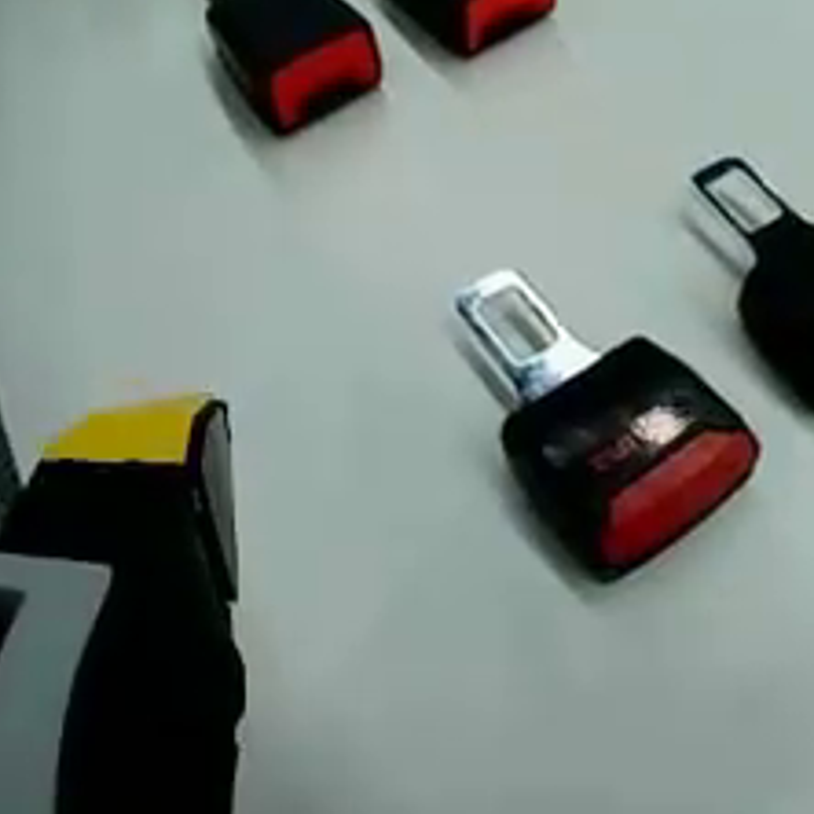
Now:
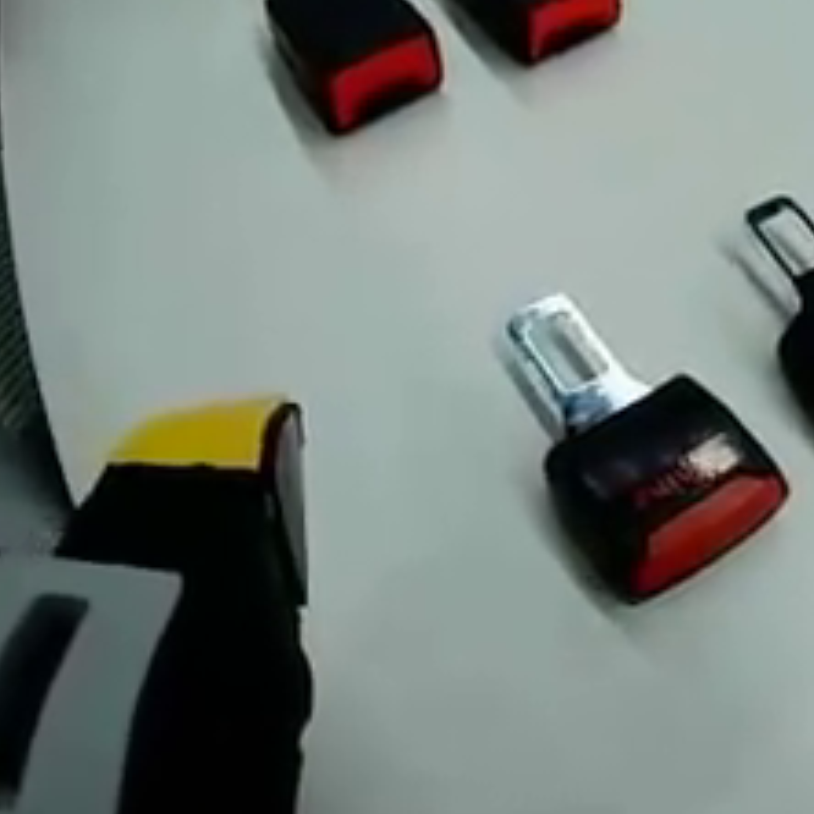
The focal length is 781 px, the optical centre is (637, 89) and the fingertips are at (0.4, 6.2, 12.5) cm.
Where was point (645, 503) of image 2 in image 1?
[605, 467]
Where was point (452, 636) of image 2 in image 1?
[419, 618]
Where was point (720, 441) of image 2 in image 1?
[679, 400]
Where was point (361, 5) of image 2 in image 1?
[298, 8]
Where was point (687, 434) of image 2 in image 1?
[645, 396]
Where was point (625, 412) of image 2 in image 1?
[577, 379]
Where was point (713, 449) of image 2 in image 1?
[670, 408]
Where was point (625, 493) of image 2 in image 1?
[583, 459]
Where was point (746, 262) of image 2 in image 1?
[696, 223]
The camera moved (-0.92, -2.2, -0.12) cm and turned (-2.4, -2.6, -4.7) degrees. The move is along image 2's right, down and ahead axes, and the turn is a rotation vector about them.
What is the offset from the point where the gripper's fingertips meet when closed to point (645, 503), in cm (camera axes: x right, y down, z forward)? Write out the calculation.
Same point in image 1: (605, 467)
Lens distortion: too large to triangulate
Estimated depth ~ 16.8 cm
Right of the camera ~ 0.2 cm
Down from the camera ~ 9.9 cm
Offset = (right, down, depth) - fingertips = (0.2, 9.9, 16.8) - (0.4, 6.2, 12.5) = (-0.2, 3.7, 4.3) cm
Would the fingertips close on that exact spot? no
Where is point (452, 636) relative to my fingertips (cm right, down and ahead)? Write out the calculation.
Same point in image 1: (419, 618)
Lens distortion: too large to triangulate
Estimated depth ~ 16.0 cm
Right of the camera ~ -4.7 cm
Down from the camera ~ 14.0 cm
Offset = (right, down, depth) - fingertips = (-4.7, 14.0, 16.0) - (0.4, 6.2, 12.5) = (-5.1, 7.8, 3.5) cm
Would the fingertips close on that exact spot? no
